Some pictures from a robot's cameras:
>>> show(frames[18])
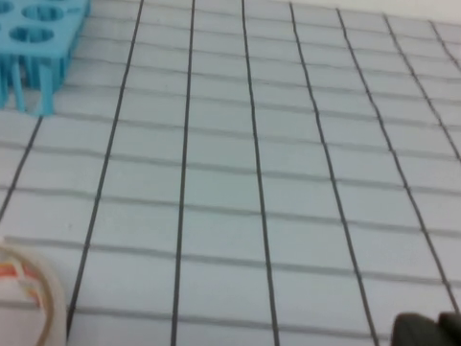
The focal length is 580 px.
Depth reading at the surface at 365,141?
~42.5 centimetres.
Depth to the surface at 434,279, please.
~32.4 centimetres.
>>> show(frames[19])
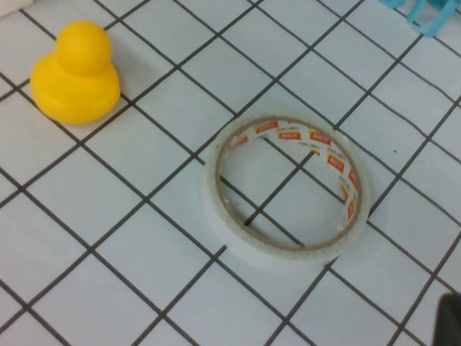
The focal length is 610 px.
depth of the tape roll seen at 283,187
~34.8 centimetres.
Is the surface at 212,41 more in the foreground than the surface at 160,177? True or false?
False.
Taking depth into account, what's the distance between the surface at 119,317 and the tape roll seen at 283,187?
~11.7 centimetres.
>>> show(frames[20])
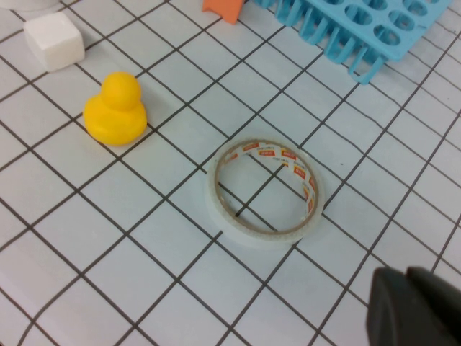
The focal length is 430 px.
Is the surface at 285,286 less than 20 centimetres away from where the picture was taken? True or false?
False.
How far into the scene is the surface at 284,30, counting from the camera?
~44.9 centimetres.
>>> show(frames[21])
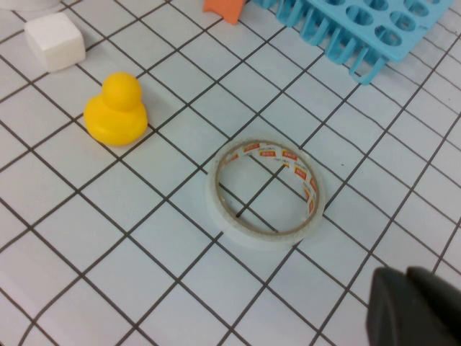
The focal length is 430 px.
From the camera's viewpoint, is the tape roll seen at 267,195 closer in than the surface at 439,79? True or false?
True.
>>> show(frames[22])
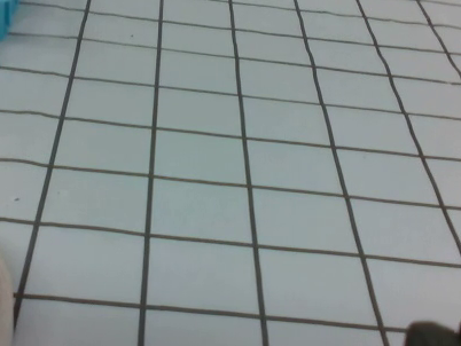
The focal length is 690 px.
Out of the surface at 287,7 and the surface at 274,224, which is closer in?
The surface at 274,224.
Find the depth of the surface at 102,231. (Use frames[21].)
~30.3 centimetres.
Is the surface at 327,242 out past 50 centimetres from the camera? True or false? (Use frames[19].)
False.
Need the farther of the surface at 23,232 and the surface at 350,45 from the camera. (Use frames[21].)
The surface at 350,45.
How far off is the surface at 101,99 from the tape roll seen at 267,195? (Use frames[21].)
~14.8 centimetres.
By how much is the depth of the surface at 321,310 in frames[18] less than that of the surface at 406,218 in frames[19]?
6.5 centimetres.
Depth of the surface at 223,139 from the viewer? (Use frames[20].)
~36.5 centimetres.
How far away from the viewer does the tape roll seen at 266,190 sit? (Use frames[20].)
~35.0 centimetres.
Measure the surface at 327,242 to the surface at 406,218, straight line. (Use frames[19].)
~6.6 centimetres.
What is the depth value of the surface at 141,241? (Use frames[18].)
~30.8 centimetres.
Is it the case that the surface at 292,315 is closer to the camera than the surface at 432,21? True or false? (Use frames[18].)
True.
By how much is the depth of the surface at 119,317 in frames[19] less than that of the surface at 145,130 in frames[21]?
6.0 centimetres.
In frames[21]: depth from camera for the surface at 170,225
~31.7 centimetres.
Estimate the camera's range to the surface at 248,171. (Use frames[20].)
~35.5 centimetres.
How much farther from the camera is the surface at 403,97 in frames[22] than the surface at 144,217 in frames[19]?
11.5 centimetres.
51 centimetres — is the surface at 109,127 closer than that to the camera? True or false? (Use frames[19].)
True.
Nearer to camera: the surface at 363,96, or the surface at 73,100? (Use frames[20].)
The surface at 73,100.
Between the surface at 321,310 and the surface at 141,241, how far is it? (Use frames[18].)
~10.0 centimetres.
